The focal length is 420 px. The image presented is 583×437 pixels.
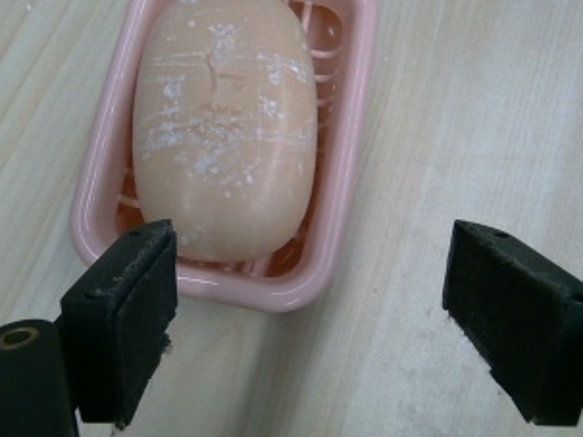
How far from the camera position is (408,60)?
17.7cm

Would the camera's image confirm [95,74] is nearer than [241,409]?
No

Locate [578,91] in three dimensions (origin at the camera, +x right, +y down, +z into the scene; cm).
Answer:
(11.9, -5.3, 17.7)

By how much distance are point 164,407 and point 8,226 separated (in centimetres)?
9.2

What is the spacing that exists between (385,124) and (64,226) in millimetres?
134

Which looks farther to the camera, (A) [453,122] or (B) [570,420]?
(A) [453,122]

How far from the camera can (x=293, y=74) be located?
5.03 inches

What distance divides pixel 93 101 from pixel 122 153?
1.61 inches

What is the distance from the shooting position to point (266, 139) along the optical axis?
0.122m

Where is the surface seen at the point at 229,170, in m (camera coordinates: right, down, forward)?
(-0.018, -0.014, 0.120)

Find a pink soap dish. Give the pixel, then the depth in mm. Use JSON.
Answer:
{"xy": [354, 143], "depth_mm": 137}

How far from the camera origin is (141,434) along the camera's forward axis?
146mm

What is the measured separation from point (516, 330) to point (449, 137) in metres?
0.110

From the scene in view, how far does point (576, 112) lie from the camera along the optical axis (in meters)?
0.176

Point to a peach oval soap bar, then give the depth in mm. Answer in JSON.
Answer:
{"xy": [224, 126], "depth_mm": 121}

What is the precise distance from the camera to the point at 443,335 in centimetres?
15.7

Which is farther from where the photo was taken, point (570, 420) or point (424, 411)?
point (424, 411)

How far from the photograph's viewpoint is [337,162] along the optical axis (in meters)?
0.135

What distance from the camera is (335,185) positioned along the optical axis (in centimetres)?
13.3
